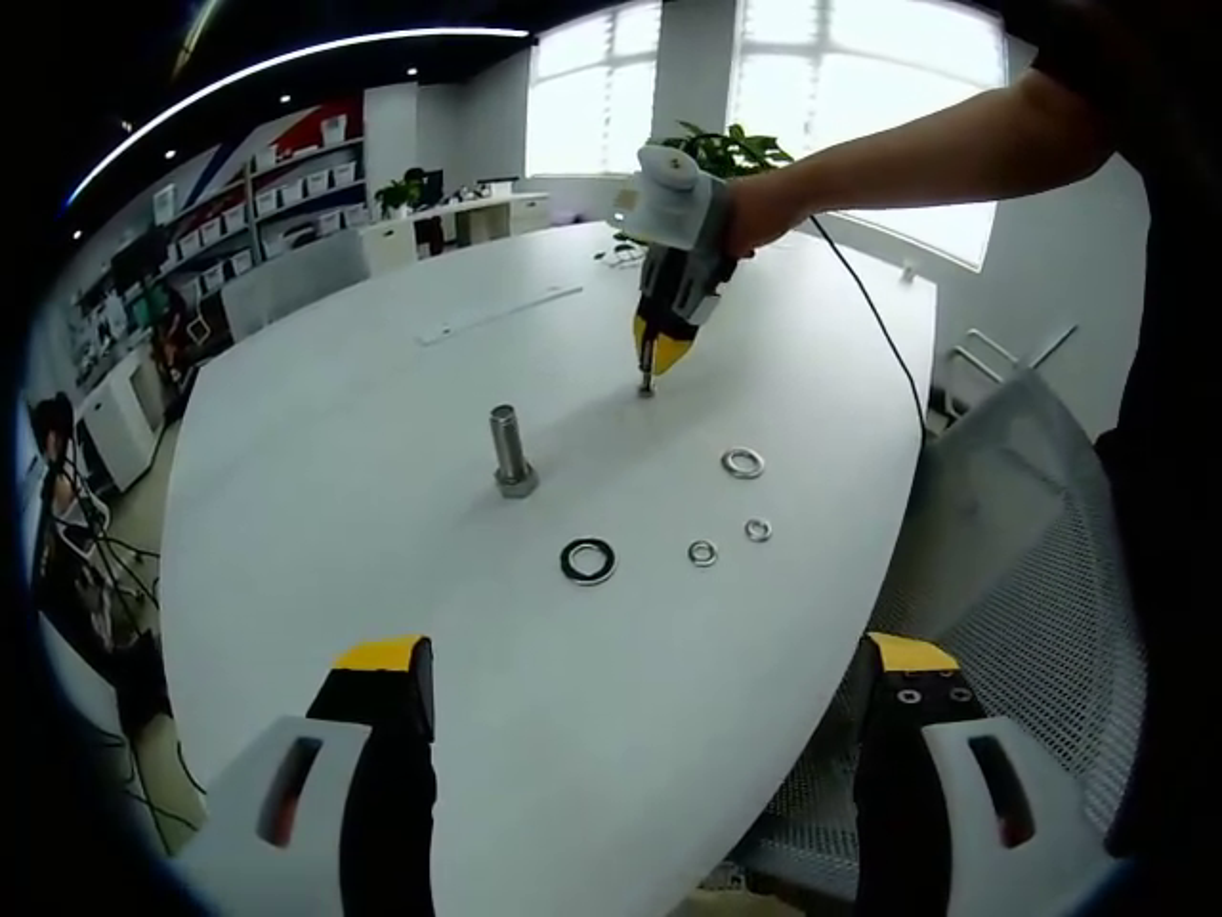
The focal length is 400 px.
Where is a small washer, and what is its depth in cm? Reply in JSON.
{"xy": [579, 545], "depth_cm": 25.6}
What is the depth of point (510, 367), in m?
0.430
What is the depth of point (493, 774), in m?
0.146
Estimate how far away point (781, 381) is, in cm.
43.6
